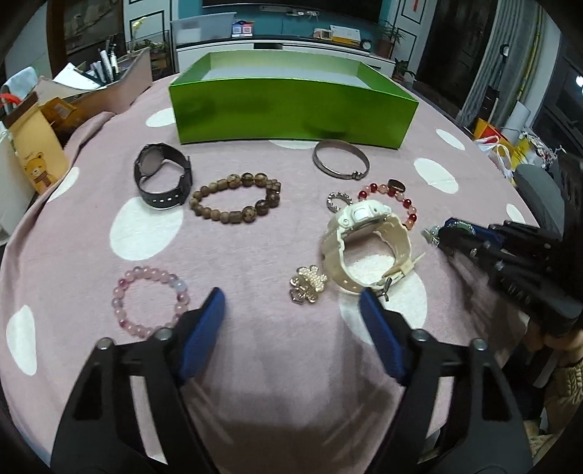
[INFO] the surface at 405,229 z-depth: 147 mm
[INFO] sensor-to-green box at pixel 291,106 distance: 203 mm
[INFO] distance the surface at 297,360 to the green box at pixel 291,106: 220 mm
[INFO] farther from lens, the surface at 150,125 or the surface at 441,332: the surface at 150,125
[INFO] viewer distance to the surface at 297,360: 114 mm
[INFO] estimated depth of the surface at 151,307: 120 mm
